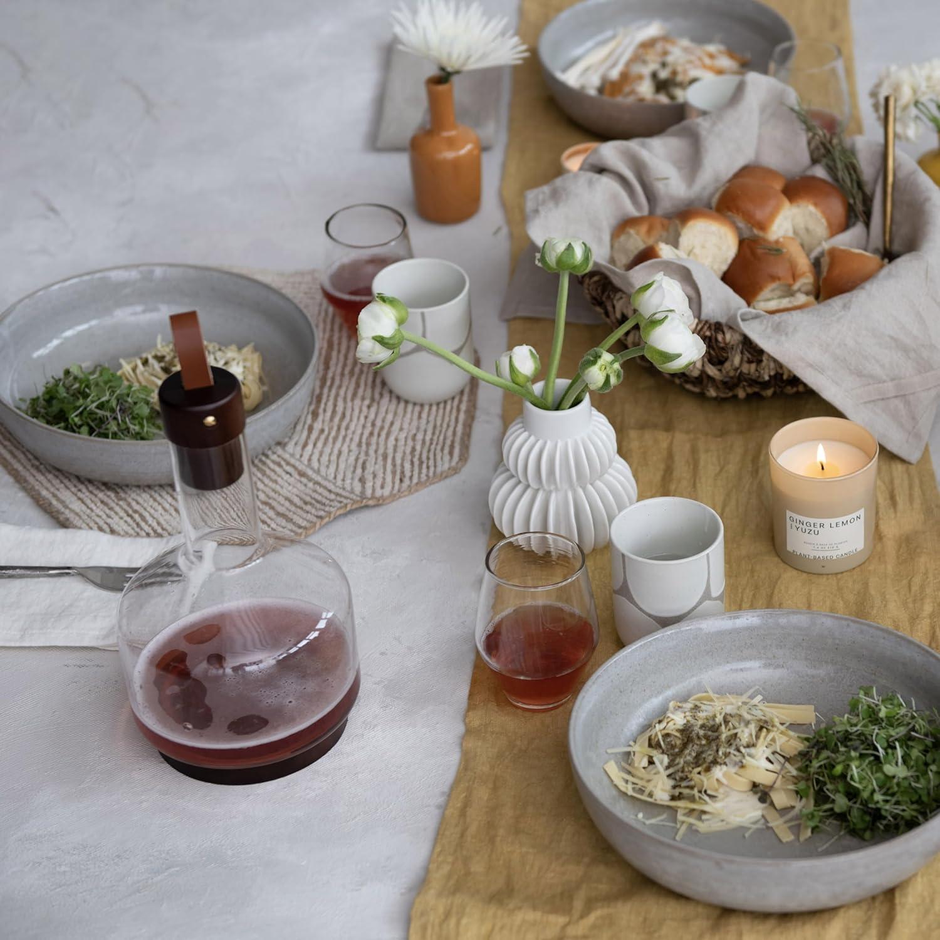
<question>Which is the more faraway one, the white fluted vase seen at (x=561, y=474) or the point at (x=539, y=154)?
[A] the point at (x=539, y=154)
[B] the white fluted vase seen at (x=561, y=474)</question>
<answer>[A]</answer>
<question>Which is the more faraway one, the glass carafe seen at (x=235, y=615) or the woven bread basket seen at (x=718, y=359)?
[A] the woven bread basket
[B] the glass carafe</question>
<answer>[A]</answer>
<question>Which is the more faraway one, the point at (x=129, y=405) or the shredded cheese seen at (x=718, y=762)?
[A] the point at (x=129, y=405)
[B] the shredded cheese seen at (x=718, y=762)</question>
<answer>[A]</answer>
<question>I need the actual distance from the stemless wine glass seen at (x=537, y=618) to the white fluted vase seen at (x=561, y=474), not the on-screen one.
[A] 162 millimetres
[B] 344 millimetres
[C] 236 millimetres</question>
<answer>[A]</answer>
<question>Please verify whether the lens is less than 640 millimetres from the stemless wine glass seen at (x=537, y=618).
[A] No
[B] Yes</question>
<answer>[A]</answer>
